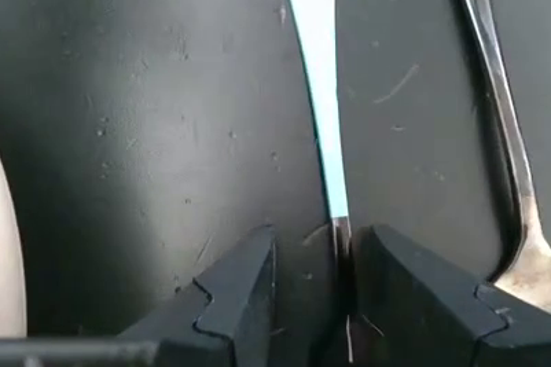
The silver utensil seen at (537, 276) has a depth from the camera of 10.2 cm.
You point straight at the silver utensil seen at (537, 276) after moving 4.9 cm to the right and 0.3 cm down.
